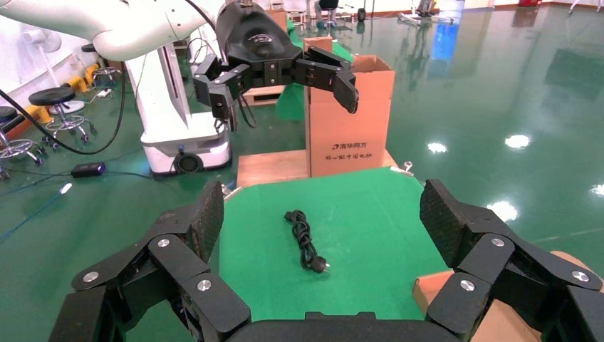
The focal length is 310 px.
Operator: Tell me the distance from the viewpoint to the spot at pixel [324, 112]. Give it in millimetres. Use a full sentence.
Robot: From the lens, the spot at pixel [324, 112] is about 1519 millimetres away.
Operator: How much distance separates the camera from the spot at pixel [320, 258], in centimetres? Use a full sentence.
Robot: The estimated depth of the spot at pixel [320, 258] from the camera is 69.6 centimetres.
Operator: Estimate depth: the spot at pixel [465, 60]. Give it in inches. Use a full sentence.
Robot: The camera is separated from the spot at pixel [465, 60] by 142.7 inches.
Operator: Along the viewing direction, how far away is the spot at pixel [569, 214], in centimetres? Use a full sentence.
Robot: The estimated depth of the spot at pixel [569, 214] from the camera is 155.6 centimetres.
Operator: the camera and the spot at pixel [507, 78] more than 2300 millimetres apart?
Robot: Yes.
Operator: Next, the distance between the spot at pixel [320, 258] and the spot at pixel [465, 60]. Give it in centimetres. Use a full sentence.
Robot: The spot at pixel [465, 60] lies at a distance from the spot at pixel [320, 258] of about 378.9 centimetres.
